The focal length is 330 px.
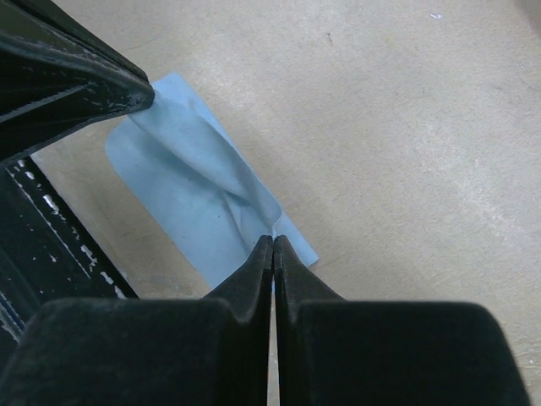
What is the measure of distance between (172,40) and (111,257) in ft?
0.445

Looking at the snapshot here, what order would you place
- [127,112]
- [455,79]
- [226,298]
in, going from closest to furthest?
[226,298]
[127,112]
[455,79]

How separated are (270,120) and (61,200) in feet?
0.448

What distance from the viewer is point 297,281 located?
0.304 ft

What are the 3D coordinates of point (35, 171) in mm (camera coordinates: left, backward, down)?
(147, -201, -22)

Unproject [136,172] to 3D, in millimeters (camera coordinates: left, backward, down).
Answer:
(84, -198, -21)

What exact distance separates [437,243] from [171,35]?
198mm

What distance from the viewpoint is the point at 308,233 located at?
0.633 feet

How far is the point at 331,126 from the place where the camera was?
19.1 centimetres

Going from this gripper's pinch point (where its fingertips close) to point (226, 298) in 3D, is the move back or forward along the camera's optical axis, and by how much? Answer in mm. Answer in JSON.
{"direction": "back", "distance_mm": 70}

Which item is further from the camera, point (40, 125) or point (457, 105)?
point (457, 105)

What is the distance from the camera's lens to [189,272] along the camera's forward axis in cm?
19.8

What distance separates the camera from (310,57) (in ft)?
0.627

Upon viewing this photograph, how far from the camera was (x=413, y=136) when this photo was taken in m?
0.188

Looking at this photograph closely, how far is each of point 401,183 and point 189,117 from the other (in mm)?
123

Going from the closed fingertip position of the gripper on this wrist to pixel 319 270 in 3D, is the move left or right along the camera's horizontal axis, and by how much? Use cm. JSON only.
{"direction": "right", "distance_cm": 2.6}

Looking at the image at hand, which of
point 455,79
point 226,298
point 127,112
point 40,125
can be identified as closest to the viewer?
point 226,298

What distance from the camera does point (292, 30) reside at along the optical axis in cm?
19.2

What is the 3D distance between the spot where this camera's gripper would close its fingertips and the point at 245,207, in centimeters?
4.3

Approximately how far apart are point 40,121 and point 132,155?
75 mm

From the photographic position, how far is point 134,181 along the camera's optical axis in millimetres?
199

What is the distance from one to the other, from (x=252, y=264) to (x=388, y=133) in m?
0.125

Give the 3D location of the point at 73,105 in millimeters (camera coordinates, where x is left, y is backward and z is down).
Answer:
(77, -125, -39)

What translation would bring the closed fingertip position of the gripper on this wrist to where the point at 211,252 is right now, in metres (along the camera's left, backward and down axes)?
(0.037, -0.047, 0.011)

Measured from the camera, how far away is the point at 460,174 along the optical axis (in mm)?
187

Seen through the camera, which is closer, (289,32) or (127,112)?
(127,112)

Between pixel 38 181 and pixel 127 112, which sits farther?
pixel 38 181
